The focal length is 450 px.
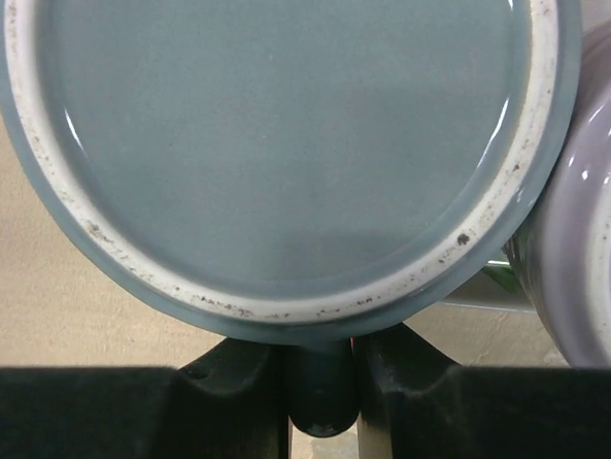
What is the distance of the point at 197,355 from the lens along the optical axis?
203 millimetres

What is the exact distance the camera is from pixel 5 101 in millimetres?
85

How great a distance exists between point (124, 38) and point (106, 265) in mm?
42

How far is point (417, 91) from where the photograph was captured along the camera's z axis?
3.17 inches

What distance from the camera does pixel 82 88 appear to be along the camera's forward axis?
0.085 metres

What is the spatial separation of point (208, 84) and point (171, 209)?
0.080ft

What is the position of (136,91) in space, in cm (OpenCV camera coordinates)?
(-3.1, -2.5, 8.5)

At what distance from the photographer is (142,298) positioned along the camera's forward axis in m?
0.088

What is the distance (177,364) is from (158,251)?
13.5cm

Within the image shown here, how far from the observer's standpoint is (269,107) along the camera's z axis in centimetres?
8.3

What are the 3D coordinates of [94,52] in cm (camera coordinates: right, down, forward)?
(-3.9, -3.2, 8.5)

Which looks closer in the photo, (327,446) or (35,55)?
(35,55)

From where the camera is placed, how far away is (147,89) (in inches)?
3.33

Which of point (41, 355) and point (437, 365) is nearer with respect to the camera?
point (437, 365)

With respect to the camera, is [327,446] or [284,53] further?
[327,446]

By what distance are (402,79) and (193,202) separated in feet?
0.147

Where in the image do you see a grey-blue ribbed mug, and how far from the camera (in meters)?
(289,142), 0.084 meters

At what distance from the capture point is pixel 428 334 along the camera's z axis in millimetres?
186
